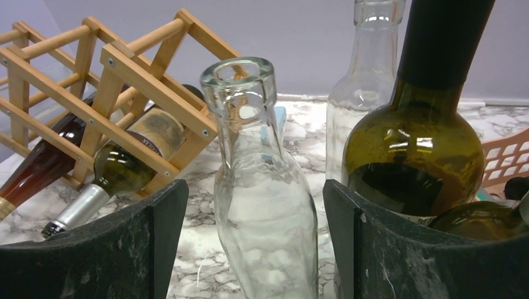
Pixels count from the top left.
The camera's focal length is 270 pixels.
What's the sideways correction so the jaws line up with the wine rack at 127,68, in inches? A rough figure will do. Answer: left by 5
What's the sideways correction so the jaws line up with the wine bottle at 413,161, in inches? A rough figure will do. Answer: right by 3
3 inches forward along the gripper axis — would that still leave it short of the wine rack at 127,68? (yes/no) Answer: yes
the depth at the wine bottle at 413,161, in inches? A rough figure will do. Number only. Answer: 5
